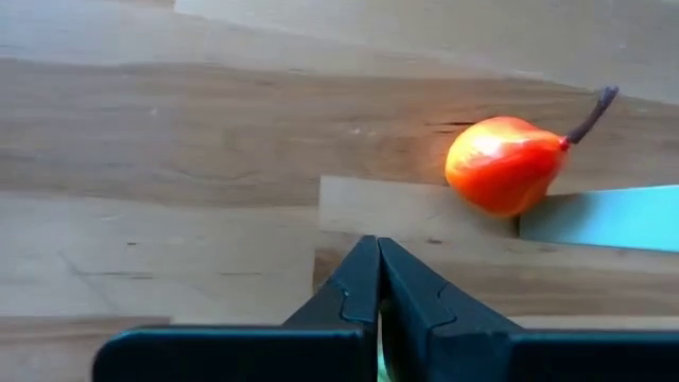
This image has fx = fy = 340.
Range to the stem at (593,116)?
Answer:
approximately 0.132 meters
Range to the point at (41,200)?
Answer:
approximately 0.090 meters
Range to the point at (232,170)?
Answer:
approximately 0.102 meters
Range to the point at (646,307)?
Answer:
approximately 0.137 meters
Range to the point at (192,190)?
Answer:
approximately 0.099 meters
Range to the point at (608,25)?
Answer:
approximately 0.136 meters
